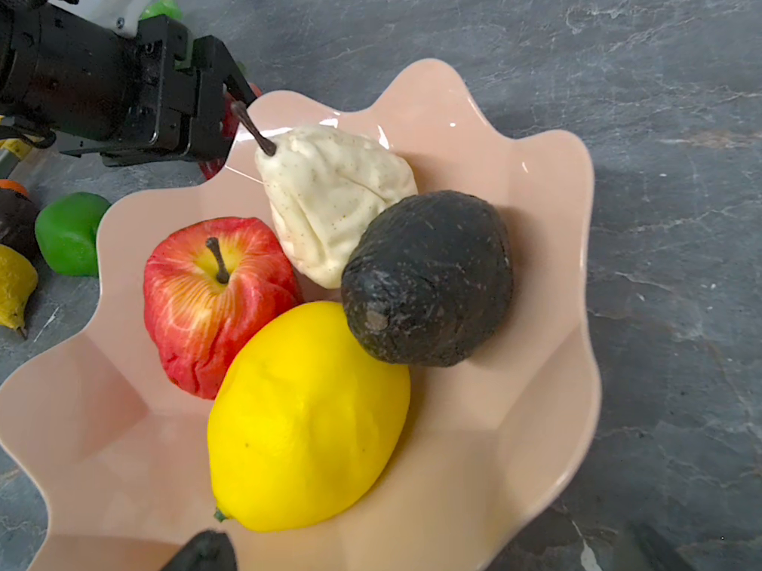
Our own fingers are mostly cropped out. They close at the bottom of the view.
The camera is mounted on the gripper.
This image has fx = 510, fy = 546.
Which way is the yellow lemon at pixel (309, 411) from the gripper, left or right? left
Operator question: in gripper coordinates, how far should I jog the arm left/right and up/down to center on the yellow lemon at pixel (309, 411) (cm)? 3.6 to the left; 3.1 down
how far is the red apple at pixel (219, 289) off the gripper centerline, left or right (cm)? 7.8 to the left
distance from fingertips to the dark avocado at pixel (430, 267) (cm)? 7.7
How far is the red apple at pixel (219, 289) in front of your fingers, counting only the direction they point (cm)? 11.6
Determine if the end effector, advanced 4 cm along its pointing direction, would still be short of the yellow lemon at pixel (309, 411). Yes.
